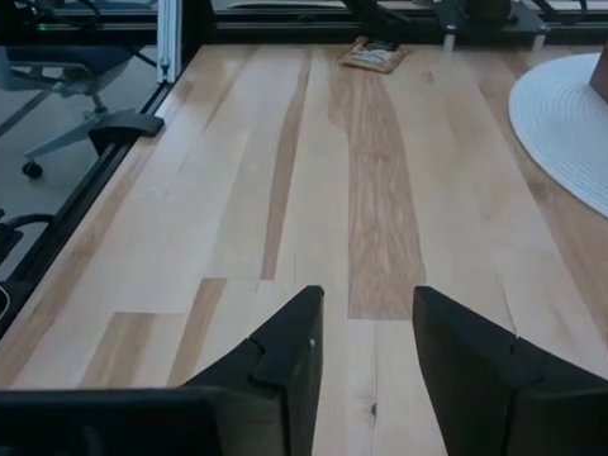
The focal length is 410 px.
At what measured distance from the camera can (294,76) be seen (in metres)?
0.447

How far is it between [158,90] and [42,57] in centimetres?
124.5

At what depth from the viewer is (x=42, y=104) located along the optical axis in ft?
7.396

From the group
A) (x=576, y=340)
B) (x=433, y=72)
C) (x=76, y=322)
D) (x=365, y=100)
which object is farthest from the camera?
(x=433, y=72)

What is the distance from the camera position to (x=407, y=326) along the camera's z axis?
0.217m

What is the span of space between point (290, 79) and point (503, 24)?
0.268 m

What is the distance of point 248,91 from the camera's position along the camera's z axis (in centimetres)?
42.6

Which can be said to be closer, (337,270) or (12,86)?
(337,270)

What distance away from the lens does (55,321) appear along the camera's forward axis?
0.233 meters

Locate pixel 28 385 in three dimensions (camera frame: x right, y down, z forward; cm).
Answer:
(-13.4, 7.7, 20.7)

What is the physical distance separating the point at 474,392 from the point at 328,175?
10.10 inches

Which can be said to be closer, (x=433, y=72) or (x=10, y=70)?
(x=433, y=72)

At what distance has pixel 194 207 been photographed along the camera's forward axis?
0.977ft

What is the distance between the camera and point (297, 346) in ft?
0.234

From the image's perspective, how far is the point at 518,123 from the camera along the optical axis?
0.356 m

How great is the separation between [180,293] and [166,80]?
0.298 meters

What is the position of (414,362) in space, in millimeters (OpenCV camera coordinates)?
(55, 67, 201)

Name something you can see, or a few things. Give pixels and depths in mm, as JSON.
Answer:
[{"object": "table", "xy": [302, 165], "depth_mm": 328}]
